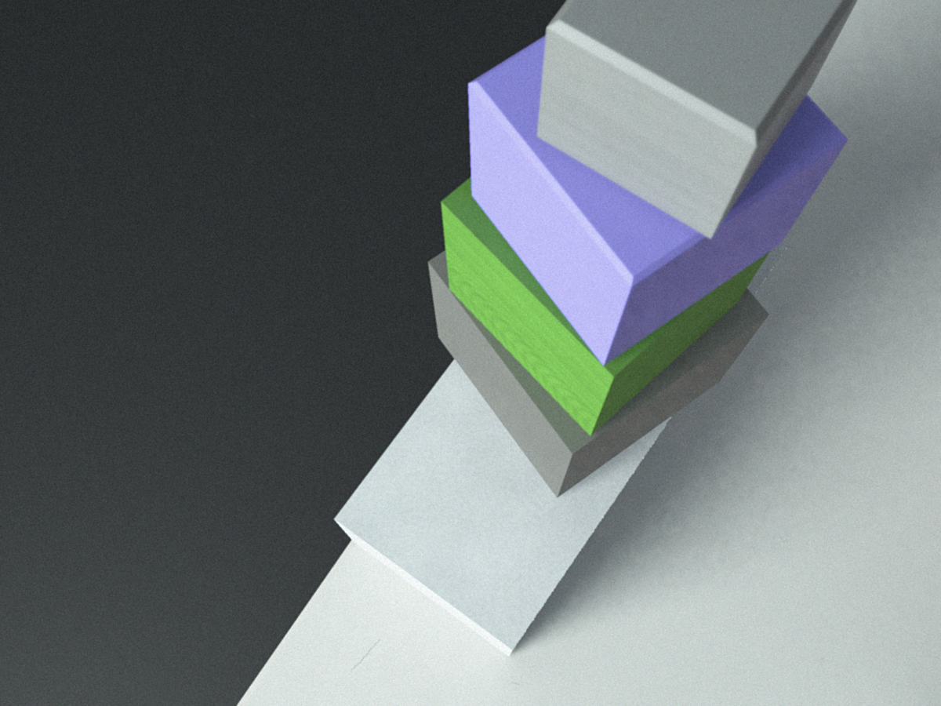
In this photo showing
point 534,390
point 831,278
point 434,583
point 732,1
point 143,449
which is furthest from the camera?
point 143,449

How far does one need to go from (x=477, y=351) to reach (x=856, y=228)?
0.15m

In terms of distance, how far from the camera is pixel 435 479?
0.26 metres

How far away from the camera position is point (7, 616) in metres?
0.95

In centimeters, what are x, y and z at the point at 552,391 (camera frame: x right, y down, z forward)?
(1.6, 0.8, 21.5)

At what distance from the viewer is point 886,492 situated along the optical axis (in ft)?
1.00

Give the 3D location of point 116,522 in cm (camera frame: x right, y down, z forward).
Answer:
(-31.8, 15.2, 97.3)

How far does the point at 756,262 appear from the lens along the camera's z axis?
19.5cm

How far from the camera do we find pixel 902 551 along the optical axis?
11.79 inches

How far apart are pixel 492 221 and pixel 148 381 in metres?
0.89

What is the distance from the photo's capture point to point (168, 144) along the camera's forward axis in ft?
3.56

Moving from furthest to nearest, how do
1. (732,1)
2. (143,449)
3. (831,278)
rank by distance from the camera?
1. (143,449)
2. (831,278)
3. (732,1)

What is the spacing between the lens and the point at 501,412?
258mm

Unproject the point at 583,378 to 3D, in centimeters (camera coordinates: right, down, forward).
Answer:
(2.0, 0.4, 19.0)

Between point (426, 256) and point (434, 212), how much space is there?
4.8 centimetres

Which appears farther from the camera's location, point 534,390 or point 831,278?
point 831,278

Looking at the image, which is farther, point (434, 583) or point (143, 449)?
point (143, 449)

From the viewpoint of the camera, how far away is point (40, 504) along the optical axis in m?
0.98

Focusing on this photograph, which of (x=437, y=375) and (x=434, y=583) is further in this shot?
(x=437, y=375)

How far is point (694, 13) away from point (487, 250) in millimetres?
69

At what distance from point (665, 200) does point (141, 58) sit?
42.56 inches

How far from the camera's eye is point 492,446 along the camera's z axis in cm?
26.6

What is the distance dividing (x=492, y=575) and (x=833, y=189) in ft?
0.55
